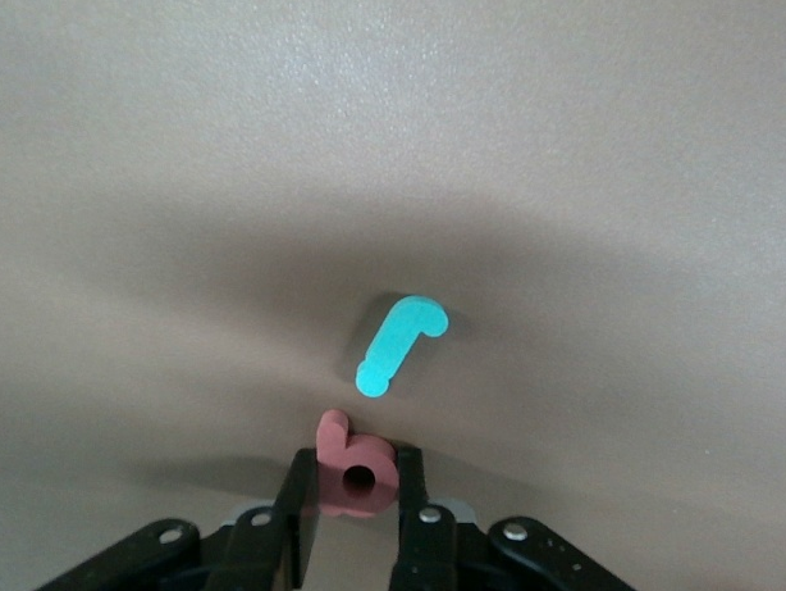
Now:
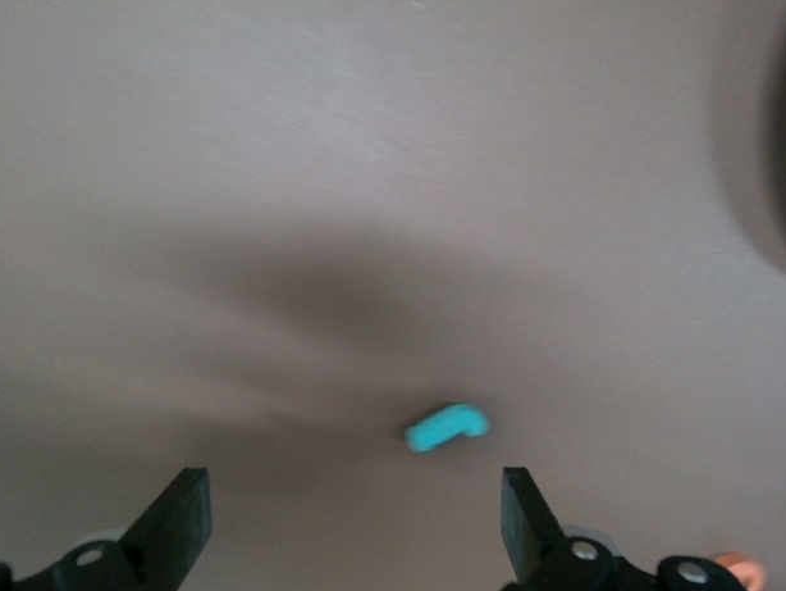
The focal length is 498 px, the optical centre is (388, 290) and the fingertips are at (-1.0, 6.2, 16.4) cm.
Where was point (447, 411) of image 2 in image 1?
[398, 309]
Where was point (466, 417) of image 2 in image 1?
[421, 311]
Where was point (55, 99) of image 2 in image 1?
out of view
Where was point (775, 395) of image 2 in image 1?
out of view
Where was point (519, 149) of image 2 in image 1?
out of view
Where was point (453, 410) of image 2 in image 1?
[405, 306]
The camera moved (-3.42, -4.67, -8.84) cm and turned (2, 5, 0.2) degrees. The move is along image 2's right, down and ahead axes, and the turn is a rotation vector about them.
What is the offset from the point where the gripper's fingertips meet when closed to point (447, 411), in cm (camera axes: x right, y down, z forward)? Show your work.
Same point in image 1: (398, 309)
Lens distortion: small
Corrected for the turn = (398, 309) rotated by (-2, -5, -0.2) degrees = (355, 327)
Disparity in x = 355 - 447 = -92 px
Pixels from centre = 355 - 388 = -33 px
Depth = (focal length * move right - pixels from centre * move ahead) / disparity = (498 * (-3.42) - (-33) * (-8.84)) / (-92) = (-1703.16 - 291.72) / (-92) = -1994.88 / (-92) = 21.7 cm
Right of the camera = (x - centre x) * depth / focal length = (447 - 388) * 21.7 / 498 = 2.6 cm
Down from the camera = (y - centre y) * depth / focal length = (411 - 290) * 21.7 / 498 = 5.3 cm
From the fingertips = (right, down, depth) - fingertips = (2.6, 5.3, 21.7) - (-1.0, 6.2, 16.4) = (3.6, -0.9, 5.3) cm
Is that point where the fingertips would close? no
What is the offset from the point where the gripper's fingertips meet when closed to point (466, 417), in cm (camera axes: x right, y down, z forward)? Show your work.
Same point in image 1: (421, 311)
Lens distortion: small
Corrected for the turn = (421, 311) rotated by (-2, -5, -0.2) degrees = (378, 328)
Disparity in y = 328 - 417 = -89 px
Pixels from centre = 328 - 290 = 38 px
Depth = (focal length * move down - pixels from centre * move ahead) / disparity = (498 * (-4.67) - 38 * (-8.84)) / (-89) = (-2325.66 - (-335.92)) / (-89) = -1989.74 / (-89) = 22.4 cm
Right of the camera = (x - centre x) * depth / focal length = (466 - 388) * 22.4 / 498 = 3.5 cm
Down from the camera = (y - centre y) * depth / focal length = (417 - 290) * 22.4 / 498 = 5.7 cm
From the fingertips = (right, down, depth) - fingertips = (3.5, 5.7, 22.4) - (-1.0, 6.2, 16.4) = (4.5, -0.5, 6.0) cm
Is that point where the fingertips would close? no
